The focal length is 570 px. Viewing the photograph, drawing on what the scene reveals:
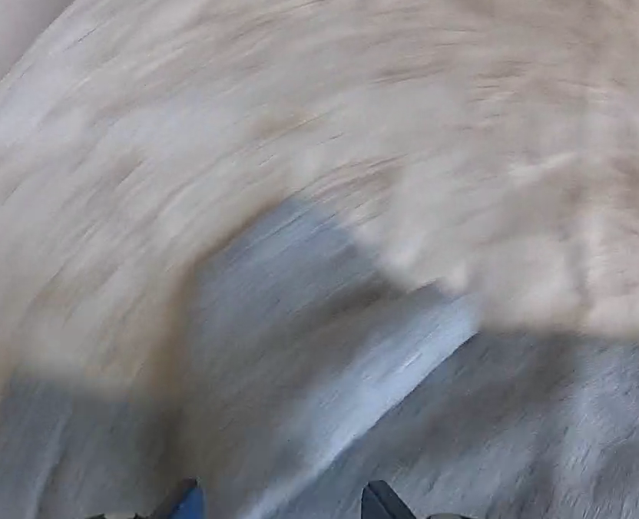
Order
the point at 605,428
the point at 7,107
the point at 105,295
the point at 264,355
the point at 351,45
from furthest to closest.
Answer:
the point at 7,107
the point at 351,45
the point at 105,295
the point at 264,355
the point at 605,428

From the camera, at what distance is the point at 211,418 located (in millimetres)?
224

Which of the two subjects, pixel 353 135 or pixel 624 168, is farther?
pixel 353 135

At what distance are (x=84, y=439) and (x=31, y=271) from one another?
15.3 cm

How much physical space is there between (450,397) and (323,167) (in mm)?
147

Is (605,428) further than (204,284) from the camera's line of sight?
No

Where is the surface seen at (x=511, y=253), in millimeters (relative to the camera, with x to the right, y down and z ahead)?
(79, -4, 228)

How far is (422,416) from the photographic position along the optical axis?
199 millimetres

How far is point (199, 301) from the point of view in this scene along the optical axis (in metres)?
0.27

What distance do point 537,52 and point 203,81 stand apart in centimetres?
23.7

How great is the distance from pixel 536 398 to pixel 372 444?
6.2 cm

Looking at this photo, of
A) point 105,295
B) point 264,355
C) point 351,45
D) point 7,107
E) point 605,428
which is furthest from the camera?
point 7,107

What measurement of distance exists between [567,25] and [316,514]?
320mm

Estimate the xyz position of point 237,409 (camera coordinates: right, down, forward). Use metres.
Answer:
(-0.033, 0.059, 0.221)

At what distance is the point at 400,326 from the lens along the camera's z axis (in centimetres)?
21.5

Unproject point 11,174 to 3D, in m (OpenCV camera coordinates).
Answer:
(-0.266, -0.085, 0.449)

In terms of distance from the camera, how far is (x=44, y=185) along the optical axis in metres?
0.41

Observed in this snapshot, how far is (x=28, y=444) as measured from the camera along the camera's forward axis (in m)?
0.26

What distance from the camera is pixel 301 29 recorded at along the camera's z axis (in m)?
0.41

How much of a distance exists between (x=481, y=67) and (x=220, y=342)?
215mm

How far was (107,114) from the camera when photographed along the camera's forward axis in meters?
0.44

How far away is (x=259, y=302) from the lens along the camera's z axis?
0.848 ft
